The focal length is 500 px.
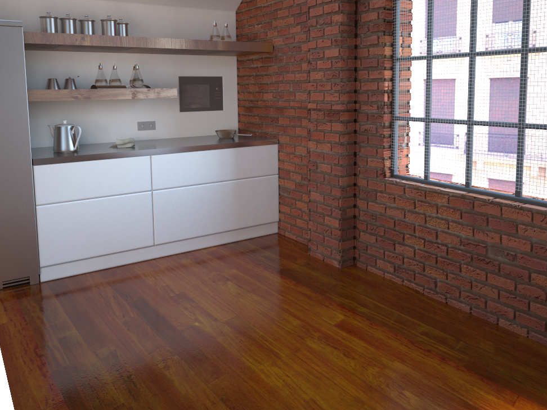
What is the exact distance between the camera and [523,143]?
8.57ft

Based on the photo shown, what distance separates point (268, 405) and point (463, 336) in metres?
1.17

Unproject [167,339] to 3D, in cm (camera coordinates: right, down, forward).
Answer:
(-56, 71, 275)

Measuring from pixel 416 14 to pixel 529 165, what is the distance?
2506 millimetres

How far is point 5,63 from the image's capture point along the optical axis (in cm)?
310

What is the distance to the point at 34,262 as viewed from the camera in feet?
11.3

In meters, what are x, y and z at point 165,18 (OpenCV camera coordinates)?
(-0.98, -1.67, 4.31)

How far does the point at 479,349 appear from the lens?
8.51ft

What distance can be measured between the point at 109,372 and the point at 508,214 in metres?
2.16

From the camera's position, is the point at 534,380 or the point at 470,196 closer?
the point at 534,380

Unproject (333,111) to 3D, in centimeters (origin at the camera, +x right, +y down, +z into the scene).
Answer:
(43, -68, 352)

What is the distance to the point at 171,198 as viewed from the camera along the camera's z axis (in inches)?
155

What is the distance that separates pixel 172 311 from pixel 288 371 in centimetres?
93

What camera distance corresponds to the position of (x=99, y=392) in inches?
90.7

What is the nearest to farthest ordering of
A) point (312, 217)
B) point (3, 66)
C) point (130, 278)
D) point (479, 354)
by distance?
point (479, 354), point (3, 66), point (130, 278), point (312, 217)

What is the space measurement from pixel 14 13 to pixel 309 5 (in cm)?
226

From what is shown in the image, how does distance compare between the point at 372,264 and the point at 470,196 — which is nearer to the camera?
the point at 470,196

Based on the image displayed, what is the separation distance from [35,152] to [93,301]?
1.24 m

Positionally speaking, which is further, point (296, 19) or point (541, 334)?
point (296, 19)

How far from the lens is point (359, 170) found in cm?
357

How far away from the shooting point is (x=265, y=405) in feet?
7.22

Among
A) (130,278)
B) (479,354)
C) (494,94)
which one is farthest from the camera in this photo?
(494,94)

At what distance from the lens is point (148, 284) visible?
3469 millimetres
